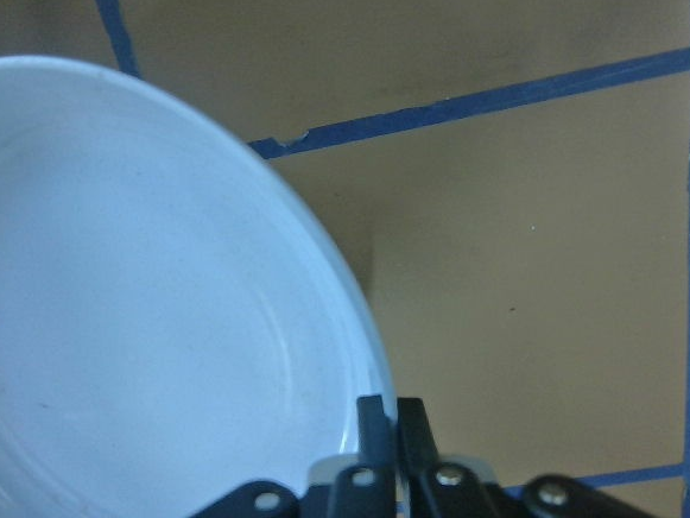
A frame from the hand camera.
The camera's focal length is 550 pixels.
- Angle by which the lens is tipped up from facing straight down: 26 degrees
